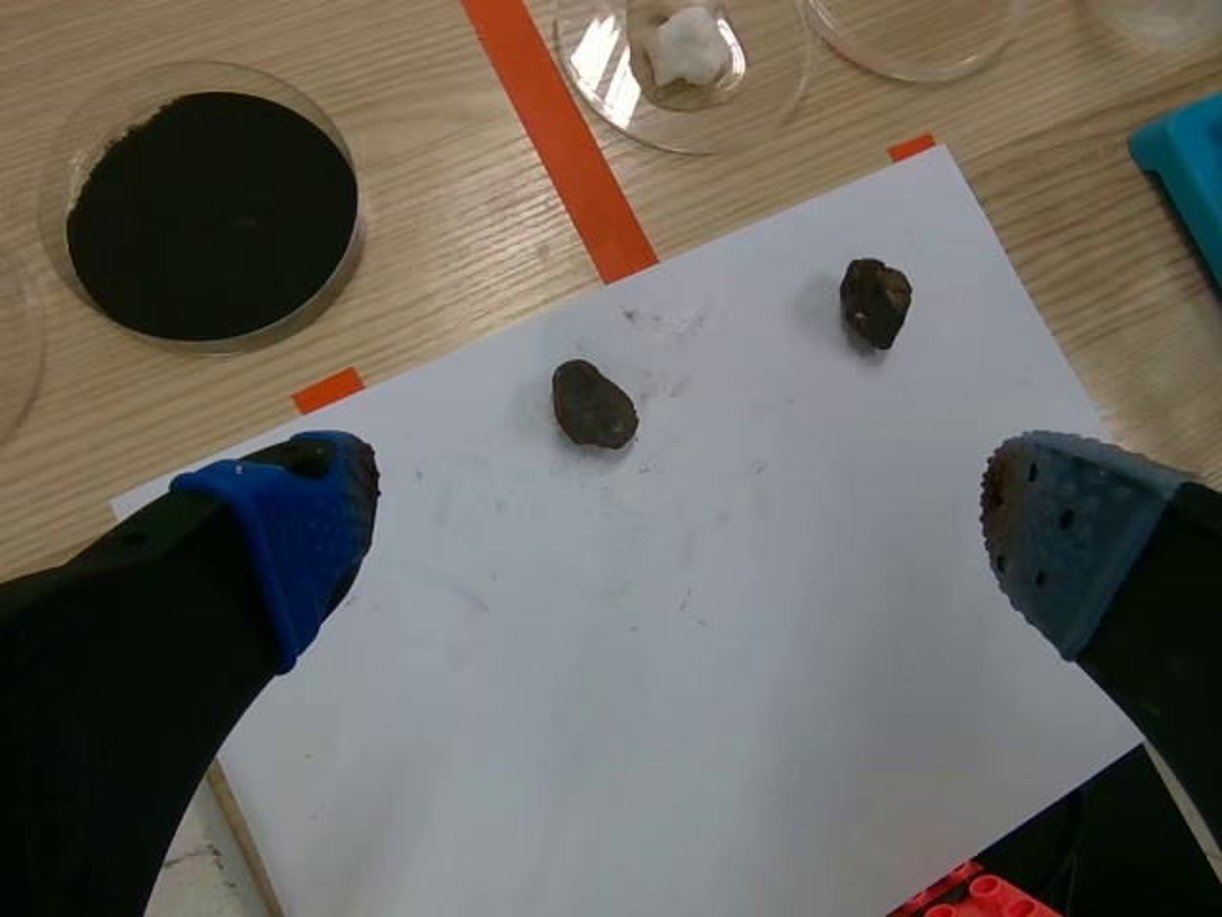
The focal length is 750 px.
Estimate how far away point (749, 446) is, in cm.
24.0
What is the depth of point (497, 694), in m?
0.215
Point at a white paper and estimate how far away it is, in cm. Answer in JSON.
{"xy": [715, 669], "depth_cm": 22.6}
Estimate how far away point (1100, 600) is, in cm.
8.8
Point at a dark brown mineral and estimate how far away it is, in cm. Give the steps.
Location: (596, 415)
Endpoints: (553, 372), (625, 444)
Size in pixels = √((625 - 553)² + (444 - 372)²) = 102 px
True size ≈ 3.0 cm
Depth = focal length × true size / size in pixels = 750 × 3.0 / 102 = 22.1 cm
